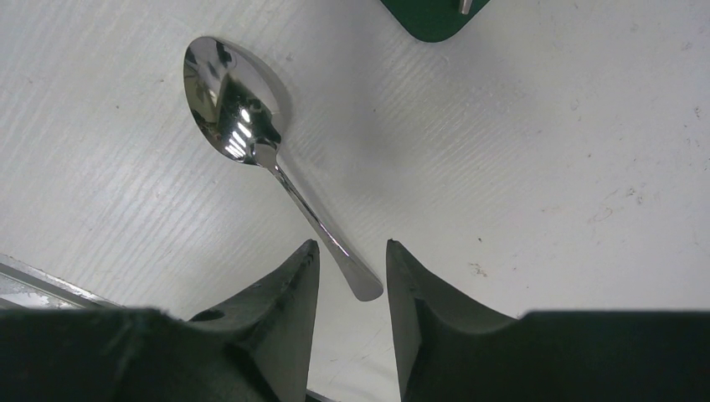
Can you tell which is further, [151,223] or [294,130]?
[151,223]

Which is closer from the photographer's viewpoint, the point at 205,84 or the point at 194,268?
the point at 205,84

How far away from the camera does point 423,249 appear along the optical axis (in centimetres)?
21.4

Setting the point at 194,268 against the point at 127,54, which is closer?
the point at 127,54

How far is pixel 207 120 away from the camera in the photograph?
158 mm

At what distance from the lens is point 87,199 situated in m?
0.182

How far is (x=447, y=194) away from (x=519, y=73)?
2.65 inches

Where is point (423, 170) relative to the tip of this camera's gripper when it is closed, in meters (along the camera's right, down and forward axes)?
(0.036, -0.035, 0.036)

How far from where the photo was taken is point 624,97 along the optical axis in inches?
6.67

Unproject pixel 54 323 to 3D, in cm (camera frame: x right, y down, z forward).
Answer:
(-2.8, 1.1, 3.4)

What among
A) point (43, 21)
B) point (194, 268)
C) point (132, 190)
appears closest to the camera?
point (43, 21)

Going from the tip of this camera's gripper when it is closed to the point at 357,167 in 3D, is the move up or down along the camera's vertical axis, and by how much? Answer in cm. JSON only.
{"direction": "up", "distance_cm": 3.6}

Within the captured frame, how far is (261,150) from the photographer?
0.554 feet

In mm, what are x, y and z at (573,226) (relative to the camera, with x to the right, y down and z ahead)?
(128, 13, 211)

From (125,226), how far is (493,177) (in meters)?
0.198

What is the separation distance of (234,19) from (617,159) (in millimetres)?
197

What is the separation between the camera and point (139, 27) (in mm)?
141

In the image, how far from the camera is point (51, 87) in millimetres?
151

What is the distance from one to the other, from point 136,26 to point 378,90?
101 millimetres

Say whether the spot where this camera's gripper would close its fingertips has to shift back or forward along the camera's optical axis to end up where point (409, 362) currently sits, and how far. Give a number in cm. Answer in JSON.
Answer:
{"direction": "back", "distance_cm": 6.6}

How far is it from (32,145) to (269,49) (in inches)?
4.72

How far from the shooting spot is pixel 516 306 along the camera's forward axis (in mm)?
248

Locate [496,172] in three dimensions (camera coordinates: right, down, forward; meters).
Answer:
(0.073, -0.017, 0.188)

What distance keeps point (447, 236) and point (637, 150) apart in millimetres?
107

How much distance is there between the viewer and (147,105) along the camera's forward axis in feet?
0.519

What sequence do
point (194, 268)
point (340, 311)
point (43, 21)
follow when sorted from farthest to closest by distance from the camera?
point (340, 311) → point (194, 268) → point (43, 21)

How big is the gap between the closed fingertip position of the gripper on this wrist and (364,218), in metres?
0.051
